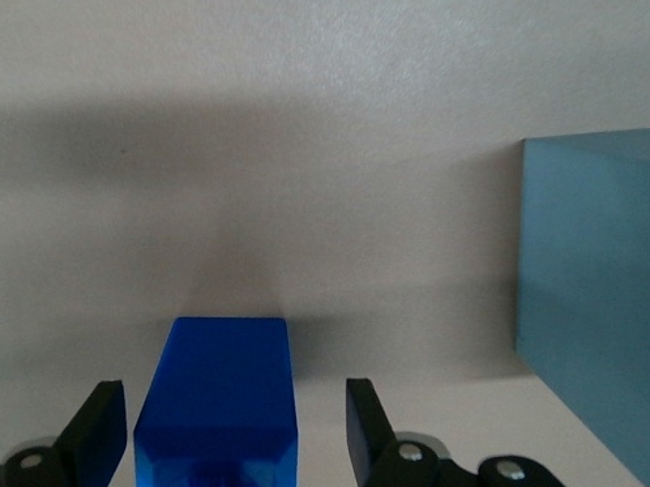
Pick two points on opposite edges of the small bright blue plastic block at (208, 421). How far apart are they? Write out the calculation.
Actual span ≈ 4.0 cm
Opposite edges: (137, 421), (295, 421)
Span in the image = 295 − 137 = 158 px
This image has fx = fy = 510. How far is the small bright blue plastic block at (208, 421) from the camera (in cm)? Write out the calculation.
Depth = focal length × actual span / span in the image = 510 × 4.0 / 158 = 12.9 cm
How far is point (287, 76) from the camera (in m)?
0.182
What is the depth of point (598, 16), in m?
0.179
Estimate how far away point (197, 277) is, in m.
0.198
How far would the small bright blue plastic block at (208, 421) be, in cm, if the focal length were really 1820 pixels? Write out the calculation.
Depth = focal length × actual span / span in the image = 1820 × 4.0 / 158 = 46.1 cm
